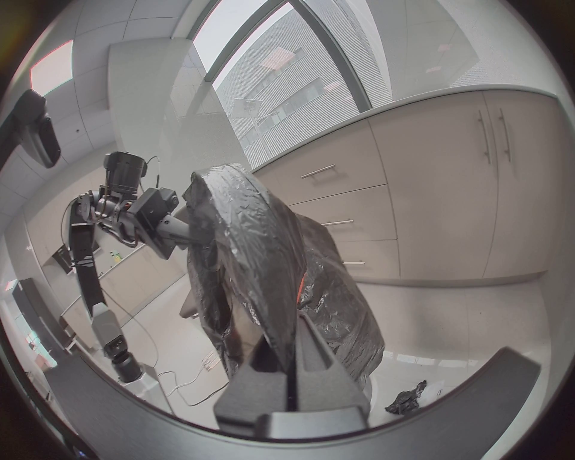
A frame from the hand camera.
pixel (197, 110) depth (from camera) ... 112.7 cm.
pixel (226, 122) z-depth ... 132.8 cm.
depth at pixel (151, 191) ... 15.0 cm.
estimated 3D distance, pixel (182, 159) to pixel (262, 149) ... 70.7 cm.
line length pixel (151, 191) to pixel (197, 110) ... 162.3 cm.
